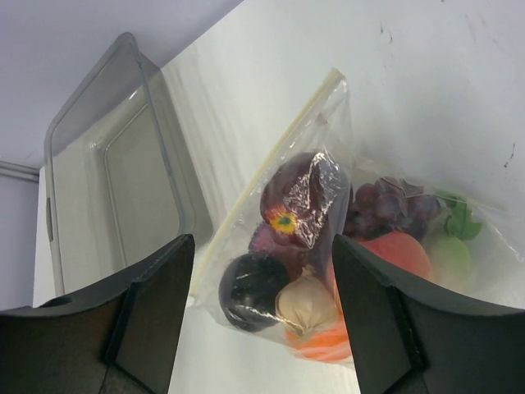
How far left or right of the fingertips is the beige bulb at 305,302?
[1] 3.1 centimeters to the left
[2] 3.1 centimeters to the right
2
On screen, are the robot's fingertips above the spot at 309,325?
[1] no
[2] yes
2
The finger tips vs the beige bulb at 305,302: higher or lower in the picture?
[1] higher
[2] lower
1
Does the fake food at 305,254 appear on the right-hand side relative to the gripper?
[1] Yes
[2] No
1
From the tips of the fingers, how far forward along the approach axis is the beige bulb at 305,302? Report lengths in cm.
1.2 centimeters
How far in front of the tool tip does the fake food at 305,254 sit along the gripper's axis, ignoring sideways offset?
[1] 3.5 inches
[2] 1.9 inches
2
